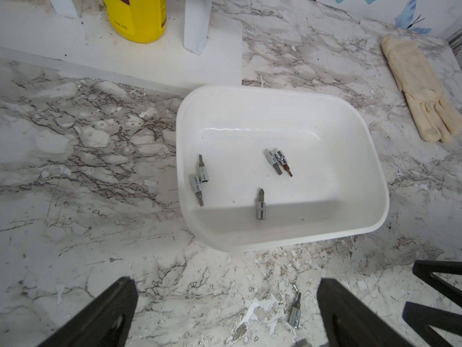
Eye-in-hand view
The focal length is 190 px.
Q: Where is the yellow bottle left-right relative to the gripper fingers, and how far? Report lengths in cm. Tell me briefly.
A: Roughly 10.4 centimeters to the left.
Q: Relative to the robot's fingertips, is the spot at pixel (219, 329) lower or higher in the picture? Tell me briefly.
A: In the picture, the spot at pixel (219, 329) appears lower than the robot's fingertips.
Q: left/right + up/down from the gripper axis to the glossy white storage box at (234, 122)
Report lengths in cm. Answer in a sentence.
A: It's 1.1 centimeters to the right and 3.1 centimeters up in the gripper's frame.
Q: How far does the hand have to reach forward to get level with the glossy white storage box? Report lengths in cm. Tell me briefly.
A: About 20.4 centimeters.
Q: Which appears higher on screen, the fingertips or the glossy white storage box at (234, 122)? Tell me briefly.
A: In the picture, the glossy white storage box at (234, 122) appears higher than the fingertips.
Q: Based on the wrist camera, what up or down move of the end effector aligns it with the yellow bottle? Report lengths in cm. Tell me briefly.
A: Around 14.1 centimeters up, I think.
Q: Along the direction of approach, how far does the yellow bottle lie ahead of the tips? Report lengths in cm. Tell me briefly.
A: Roughly 21.5 centimeters ahead of the tips.
